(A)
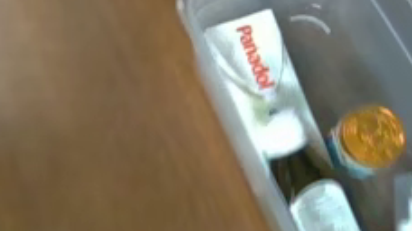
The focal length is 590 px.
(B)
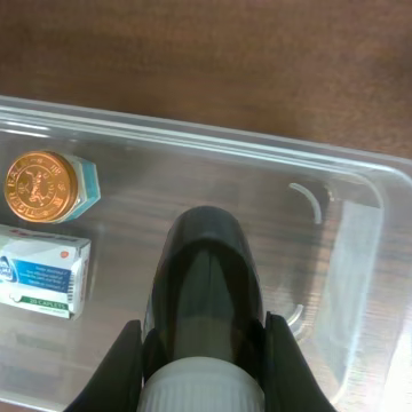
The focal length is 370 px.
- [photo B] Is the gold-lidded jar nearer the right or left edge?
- left
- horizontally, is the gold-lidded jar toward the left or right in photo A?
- right
